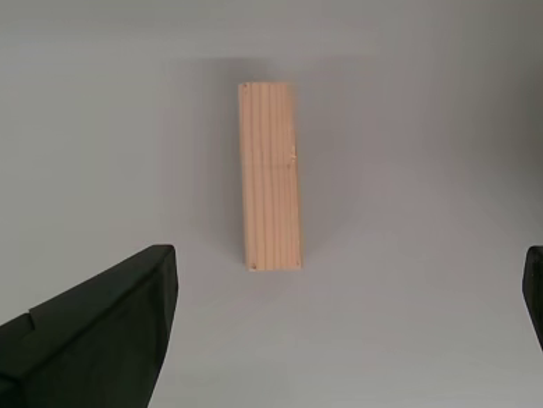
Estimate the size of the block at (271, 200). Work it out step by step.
Real size ≈ 12.3 cm
Edges: (266, 82), (274, 270)
Apparent size = √((274 − 266)² + (270 − 82)²) = 188 px
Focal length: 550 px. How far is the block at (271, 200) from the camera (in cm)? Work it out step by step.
Depth = focal length × real size ÷ apparent size = 550 × 12.3 ÷ 188 = 36.0 cm
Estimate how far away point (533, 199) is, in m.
0.432
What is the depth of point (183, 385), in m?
0.395
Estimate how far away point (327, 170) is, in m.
0.422
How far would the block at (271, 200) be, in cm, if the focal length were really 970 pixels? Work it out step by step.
Depth = focal length × real size ÷ apparent size = 970 × 12.3 ÷ 188 = 63.5 cm
